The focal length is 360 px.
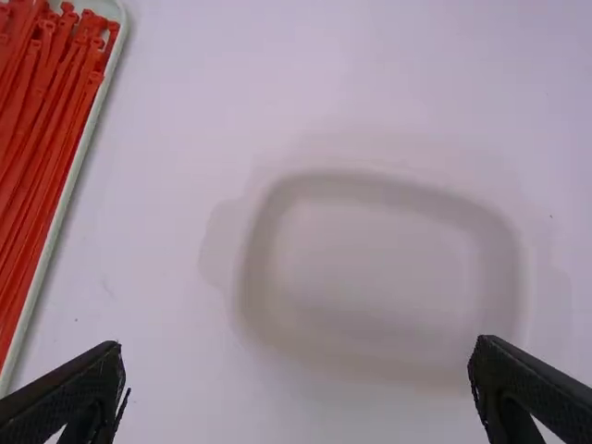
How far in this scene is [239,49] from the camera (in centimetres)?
31.9

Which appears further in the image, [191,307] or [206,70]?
[206,70]

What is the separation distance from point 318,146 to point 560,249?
202mm

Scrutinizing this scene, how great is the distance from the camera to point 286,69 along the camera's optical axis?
1.029 feet

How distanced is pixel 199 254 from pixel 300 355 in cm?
10.8

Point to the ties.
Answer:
(41,120)

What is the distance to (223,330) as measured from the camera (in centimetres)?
26.9

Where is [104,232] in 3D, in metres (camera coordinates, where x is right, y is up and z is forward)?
(-0.154, -0.005, 0.288)

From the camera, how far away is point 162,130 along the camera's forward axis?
1.001ft

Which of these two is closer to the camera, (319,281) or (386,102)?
(319,281)

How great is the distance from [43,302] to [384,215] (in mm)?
272

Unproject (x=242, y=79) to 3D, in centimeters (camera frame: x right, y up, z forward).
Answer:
(-4.7, 12.7, 31.3)

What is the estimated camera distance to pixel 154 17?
32.9 cm

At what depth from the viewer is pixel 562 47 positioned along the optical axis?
0.310 m

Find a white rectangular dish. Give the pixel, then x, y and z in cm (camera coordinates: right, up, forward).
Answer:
(374, 268), at (5.8, -3.2, 27.3)

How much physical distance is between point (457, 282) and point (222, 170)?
7.93 inches

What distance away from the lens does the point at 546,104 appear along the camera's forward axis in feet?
0.982

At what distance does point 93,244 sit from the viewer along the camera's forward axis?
28.6cm

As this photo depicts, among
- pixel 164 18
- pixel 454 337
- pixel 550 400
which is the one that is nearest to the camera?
pixel 550 400
